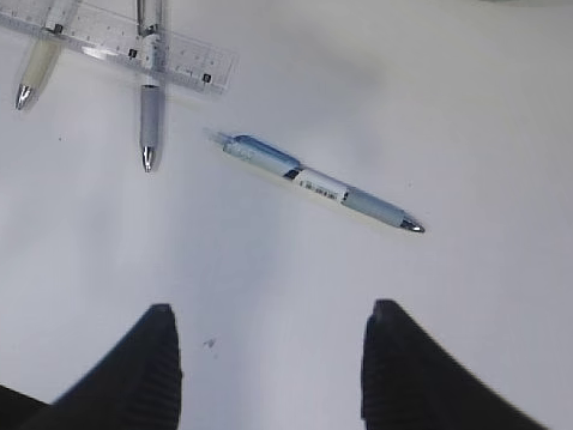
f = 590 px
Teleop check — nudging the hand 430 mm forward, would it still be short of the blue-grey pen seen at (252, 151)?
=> Nope
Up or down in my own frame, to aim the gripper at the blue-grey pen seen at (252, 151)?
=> Down
